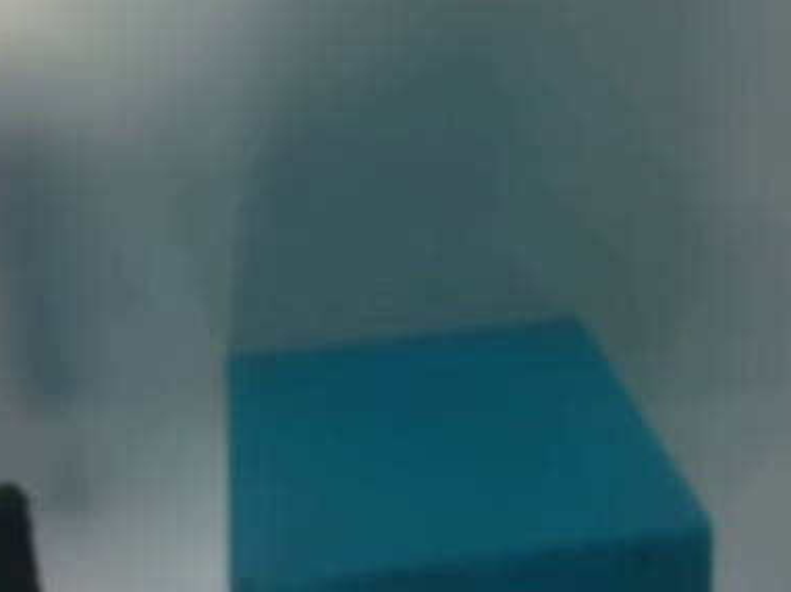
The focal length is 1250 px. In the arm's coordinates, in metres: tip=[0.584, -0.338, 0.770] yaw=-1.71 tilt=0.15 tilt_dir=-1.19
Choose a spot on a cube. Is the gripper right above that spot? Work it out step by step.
Cube: pixel (461, 512)
Spot straight below the gripper: (453, 541)
Error right in the picture ≈ -0.003 m
Error up in the picture ≈ 0.014 m
Picture right, in the arm's axes = (cos(yaw), sin(yaw)) = (cos(-1.71), sin(-1.71)) = (-0.139, -0.990)
Picture up, in the arm's axes = (-sin(yaw), cos(yaw)) = (0.990, -0.139)
Move = error right * picture right + error up * picture up = -0.003 * (-0.139, -0.990) + 0.014 * (0.990, -0.139) = (0.014, 0.001) m
Goal = tip + move = (0.584, -0.338) + (0.014, 0.001) = (0.598, -0.337) m
Distance to move = sqrt(0.014^2 + 0.001^2) = 0.014 m
Lined up (within 0.02 m)? 0.014 < 0.02, so yes
